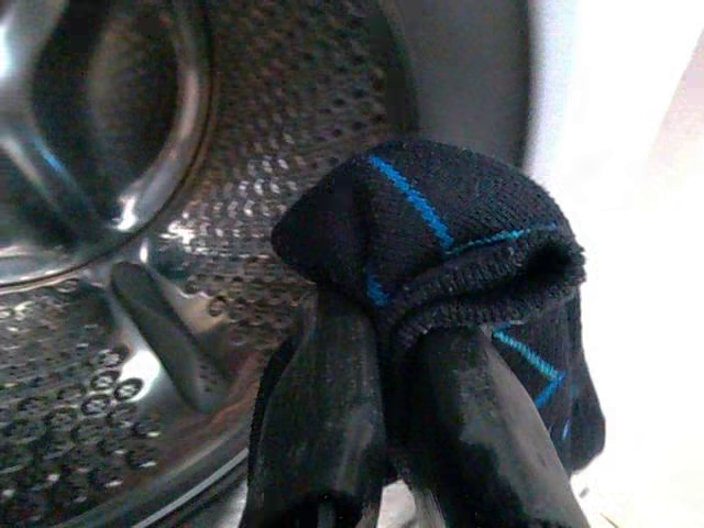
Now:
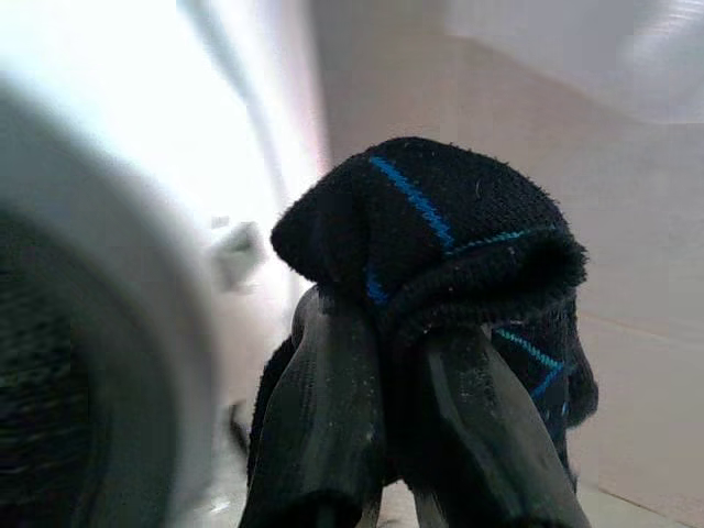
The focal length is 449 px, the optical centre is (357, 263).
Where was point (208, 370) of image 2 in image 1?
hidden
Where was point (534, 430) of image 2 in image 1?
on the gripper
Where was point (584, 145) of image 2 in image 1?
out of view
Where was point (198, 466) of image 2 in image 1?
hidden
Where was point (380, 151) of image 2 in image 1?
on the gripper
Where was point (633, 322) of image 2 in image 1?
out of view
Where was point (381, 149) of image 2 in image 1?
on the gripper
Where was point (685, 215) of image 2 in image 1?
out of view
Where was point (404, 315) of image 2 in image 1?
on the gripper
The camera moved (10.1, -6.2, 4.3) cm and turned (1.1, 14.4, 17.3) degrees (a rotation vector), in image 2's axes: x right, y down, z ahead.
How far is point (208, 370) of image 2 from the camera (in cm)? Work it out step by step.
In image 1: hidden, so can't triangulate
Depth ≈ 22.7 cm
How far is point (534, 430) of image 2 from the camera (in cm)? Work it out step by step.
In image 1: it moves with the camera, so can't triangulate
Depth ≈ 5.7 cm
